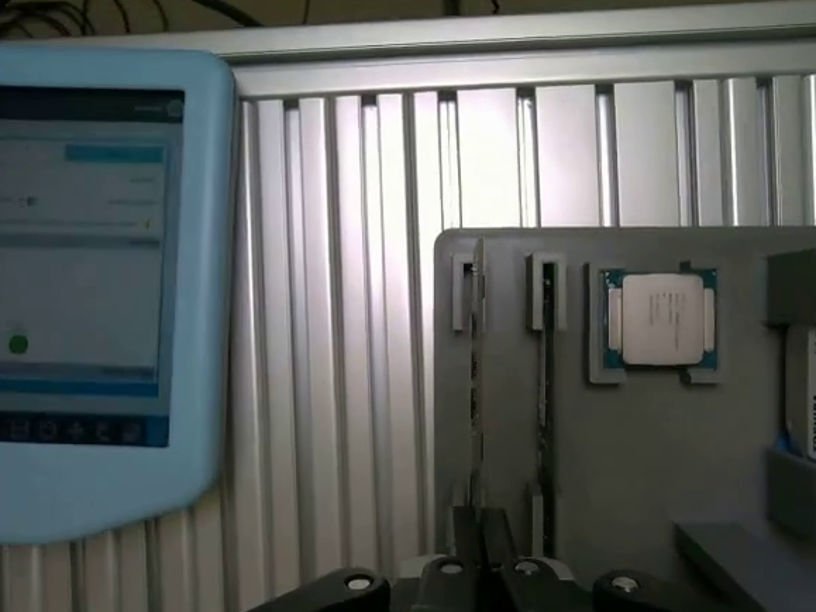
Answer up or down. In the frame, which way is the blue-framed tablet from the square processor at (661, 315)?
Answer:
up
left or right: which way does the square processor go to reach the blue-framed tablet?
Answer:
left
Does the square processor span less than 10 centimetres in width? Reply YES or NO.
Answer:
YES
